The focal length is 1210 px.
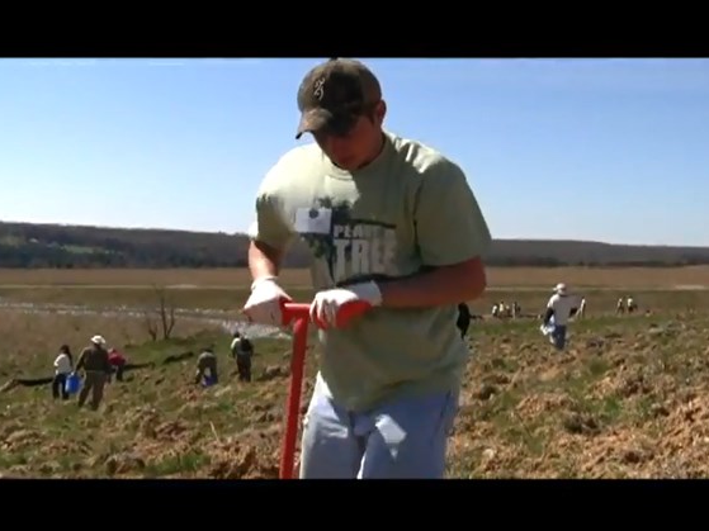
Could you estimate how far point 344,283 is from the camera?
243cm

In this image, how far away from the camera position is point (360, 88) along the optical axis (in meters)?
2.36

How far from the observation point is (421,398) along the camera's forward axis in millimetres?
2421

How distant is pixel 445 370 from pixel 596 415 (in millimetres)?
6253

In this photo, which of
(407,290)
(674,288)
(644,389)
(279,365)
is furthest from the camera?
(674,288)

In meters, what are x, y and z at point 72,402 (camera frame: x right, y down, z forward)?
(-3.70, 1.80, 15.84)

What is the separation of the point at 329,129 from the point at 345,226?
0.63 feet

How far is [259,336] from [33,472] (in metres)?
15.8

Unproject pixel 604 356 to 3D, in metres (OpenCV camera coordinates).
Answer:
(2.58, 0.94, 12.47)

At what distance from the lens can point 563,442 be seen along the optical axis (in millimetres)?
7636

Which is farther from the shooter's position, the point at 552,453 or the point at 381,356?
the point at 552,453

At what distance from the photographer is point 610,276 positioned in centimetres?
6182

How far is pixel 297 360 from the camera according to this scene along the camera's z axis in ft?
8.47

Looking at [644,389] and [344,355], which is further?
[644,389]

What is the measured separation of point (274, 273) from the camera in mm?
2614

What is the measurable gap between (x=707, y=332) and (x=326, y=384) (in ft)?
43.7

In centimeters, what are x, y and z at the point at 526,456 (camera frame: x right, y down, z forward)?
(106, 117, 741)

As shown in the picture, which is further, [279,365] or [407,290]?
[279,365]

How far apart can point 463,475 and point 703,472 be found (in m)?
1.28

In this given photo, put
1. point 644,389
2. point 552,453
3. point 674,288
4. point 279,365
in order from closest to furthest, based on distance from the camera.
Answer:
point 552,453
point 644,389
point 279,365
point 674,288

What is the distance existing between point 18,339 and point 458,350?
30684 mm

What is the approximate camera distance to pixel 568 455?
7.28 metres

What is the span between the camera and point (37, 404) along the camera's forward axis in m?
16.2
